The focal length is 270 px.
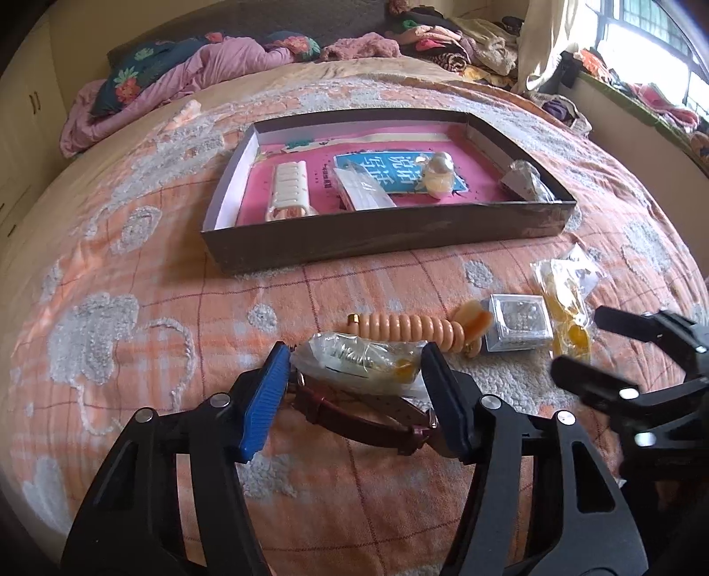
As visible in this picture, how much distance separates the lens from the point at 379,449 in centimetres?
11.6

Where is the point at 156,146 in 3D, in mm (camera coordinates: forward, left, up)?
(392, 398, 273)

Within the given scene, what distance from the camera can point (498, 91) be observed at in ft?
1.740

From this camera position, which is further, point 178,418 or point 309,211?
point 309,211

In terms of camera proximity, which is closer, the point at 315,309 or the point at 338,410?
the point at 338,410

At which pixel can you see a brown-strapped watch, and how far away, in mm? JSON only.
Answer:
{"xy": [363, 420], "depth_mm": 106}

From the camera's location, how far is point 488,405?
69mm

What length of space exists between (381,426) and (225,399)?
0.214 feet

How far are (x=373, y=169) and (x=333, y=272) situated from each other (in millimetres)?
133

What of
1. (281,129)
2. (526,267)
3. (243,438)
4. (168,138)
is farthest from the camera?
(168,138)

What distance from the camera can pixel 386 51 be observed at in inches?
39.82

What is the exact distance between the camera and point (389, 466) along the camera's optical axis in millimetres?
111

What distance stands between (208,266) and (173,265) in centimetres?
3.9

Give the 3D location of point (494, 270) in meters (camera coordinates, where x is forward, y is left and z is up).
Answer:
(0.176, -0.100, 0.008)

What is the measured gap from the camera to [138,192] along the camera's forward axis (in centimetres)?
27.9

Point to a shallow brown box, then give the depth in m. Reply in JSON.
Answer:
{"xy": [385, 234], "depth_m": 0.174}

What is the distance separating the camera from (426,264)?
0.180 meters

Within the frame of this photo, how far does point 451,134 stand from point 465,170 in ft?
0.356

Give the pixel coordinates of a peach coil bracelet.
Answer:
[408,329]

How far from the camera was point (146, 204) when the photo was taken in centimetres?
23.7
